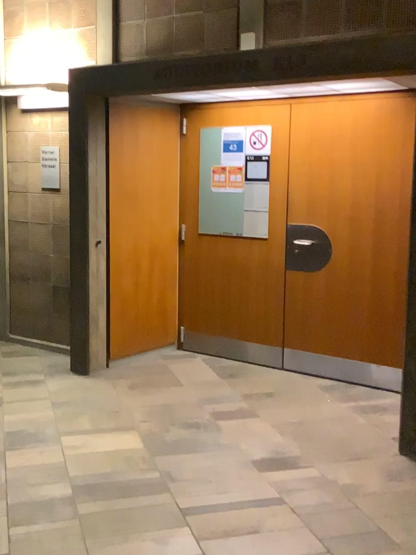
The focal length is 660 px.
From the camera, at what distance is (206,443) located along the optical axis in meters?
3.76

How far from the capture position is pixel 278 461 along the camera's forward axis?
3558 millimetres

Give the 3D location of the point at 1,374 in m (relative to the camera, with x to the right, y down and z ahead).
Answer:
(-1.50, 0.70, 4.78)

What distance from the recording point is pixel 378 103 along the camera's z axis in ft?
15.1

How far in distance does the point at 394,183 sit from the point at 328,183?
0.48m

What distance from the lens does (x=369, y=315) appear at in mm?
4820

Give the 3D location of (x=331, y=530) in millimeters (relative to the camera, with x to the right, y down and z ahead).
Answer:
(524, 1072, 2911)

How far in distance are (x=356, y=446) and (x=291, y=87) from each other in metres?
2.10

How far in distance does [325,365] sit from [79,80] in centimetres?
276

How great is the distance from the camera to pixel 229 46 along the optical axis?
14.2 feet

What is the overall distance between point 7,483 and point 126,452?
66 cm

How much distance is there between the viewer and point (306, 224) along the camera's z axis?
16.3 feet

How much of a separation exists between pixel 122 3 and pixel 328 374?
3.11 meters

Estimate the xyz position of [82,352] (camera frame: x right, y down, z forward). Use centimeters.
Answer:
(-94, 56, 497)

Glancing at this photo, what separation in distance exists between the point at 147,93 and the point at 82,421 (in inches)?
85.2

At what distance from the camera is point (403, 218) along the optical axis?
455cm

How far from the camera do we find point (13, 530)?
109 inches

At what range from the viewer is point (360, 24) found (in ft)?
12.7
